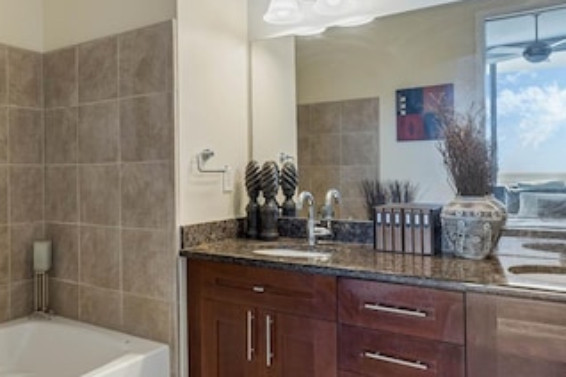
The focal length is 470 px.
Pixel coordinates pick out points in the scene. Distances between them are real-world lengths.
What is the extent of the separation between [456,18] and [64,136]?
6.49 ft

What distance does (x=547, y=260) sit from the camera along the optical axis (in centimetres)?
197

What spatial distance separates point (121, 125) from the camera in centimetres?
218

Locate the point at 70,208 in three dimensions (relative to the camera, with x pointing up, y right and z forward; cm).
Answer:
(-11, -115, 238)

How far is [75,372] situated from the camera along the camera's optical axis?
7.10 ft

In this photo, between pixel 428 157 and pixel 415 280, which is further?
pixel 428 157

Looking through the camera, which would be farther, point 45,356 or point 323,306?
point 45,356

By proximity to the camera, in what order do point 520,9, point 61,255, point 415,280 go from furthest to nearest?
1. point 61,255
2. point 520,9
3. point 415,280

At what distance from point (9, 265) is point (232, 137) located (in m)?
1.37

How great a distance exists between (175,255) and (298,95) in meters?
1.06

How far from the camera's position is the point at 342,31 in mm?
2391

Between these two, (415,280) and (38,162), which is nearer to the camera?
(415,280)

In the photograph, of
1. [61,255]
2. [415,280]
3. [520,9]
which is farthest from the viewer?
[61,255]

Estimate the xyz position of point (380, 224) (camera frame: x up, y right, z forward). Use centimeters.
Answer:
(-16, 40, 216)

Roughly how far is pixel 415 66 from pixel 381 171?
496 mm

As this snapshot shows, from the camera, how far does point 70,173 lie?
2.37 metres

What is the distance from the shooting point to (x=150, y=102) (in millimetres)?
2092

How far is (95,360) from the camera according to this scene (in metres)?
2.11

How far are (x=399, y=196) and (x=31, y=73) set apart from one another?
2.03 metres

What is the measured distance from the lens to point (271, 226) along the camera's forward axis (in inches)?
93.8

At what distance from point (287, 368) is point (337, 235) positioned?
0.74 meters

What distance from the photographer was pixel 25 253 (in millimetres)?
2384

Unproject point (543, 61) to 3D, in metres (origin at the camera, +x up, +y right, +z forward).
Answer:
(0.50, 0.99, 2.01)
